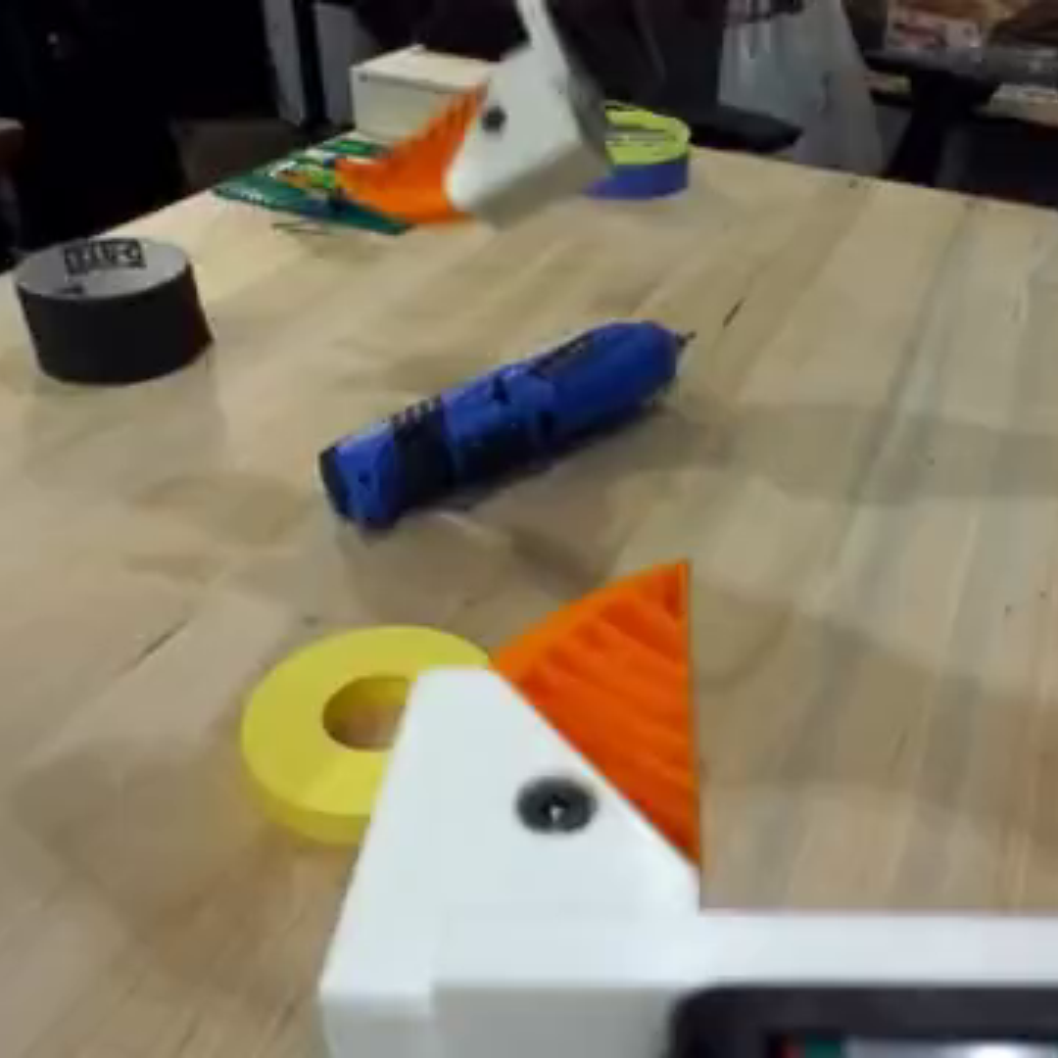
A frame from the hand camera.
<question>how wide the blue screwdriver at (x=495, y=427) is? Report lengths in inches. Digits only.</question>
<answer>1.9</answer>
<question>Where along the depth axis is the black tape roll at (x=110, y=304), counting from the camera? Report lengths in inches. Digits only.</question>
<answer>21.2</answer>
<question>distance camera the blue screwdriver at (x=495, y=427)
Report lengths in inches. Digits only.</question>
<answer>19.6</answer>
